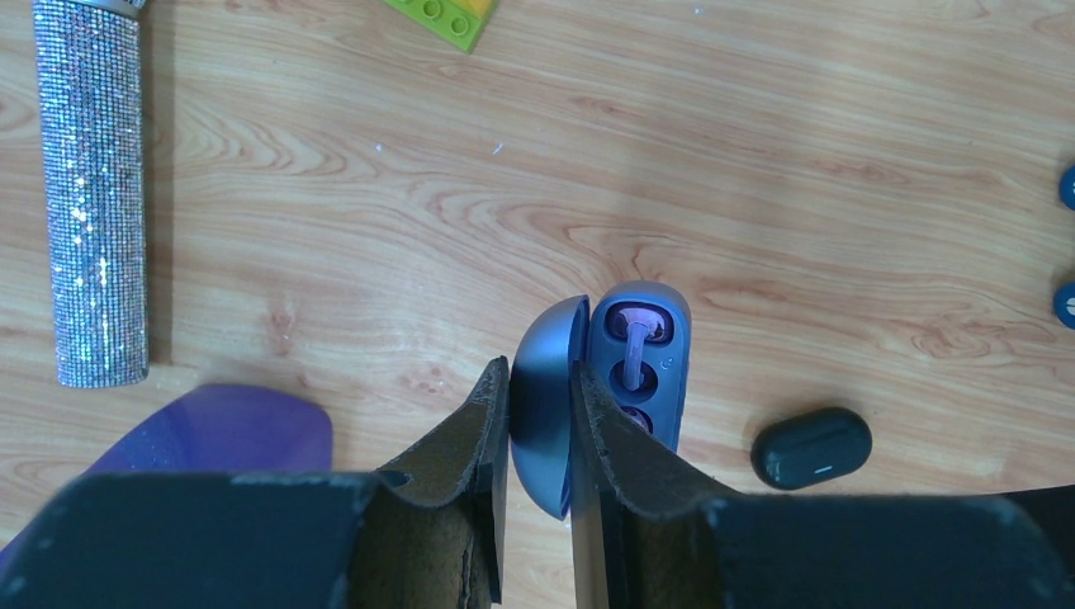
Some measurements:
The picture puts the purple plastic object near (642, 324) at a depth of 14cm.
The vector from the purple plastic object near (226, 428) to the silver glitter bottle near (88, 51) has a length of 19cm.
